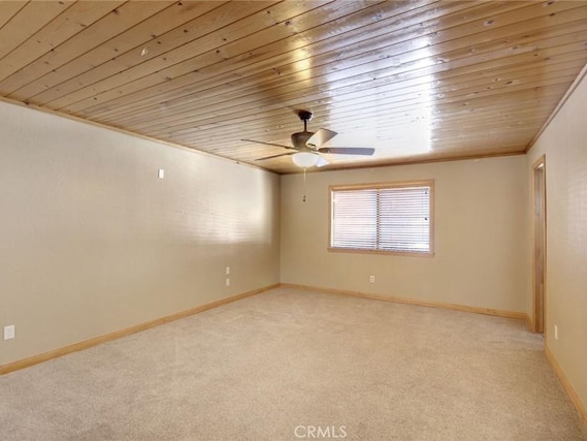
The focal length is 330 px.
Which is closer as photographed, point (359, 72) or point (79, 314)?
point (359, 72)

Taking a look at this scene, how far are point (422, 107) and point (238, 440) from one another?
2.95m

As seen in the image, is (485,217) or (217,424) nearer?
(217,424)

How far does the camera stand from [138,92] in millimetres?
2694

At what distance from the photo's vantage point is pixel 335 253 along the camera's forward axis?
20.1ft

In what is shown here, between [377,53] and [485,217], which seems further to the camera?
[485,217]

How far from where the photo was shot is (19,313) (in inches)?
114

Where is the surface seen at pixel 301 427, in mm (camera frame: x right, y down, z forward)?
(51, 1335, 2123)

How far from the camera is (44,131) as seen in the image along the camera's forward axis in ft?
10.1

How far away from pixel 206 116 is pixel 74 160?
1439 millimetres

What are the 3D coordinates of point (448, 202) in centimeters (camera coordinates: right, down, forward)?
(240, -27, 515)

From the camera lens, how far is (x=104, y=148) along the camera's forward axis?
359 cm

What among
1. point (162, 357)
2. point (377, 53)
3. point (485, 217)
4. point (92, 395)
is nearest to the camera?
point (377, 53)

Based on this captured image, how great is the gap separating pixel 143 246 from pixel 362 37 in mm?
3371

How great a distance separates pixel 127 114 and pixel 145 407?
2.62 metres

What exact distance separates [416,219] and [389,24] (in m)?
4.10

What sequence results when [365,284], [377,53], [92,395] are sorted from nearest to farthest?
[377,53], [92,395], [365,284]

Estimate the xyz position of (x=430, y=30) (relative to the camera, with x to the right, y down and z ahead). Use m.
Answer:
(0.74, -1.03, 1.80)

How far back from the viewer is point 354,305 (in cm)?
523

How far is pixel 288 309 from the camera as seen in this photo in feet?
16.2

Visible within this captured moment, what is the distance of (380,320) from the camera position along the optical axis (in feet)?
14.5

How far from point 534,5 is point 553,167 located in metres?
2.02

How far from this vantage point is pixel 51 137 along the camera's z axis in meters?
3.12
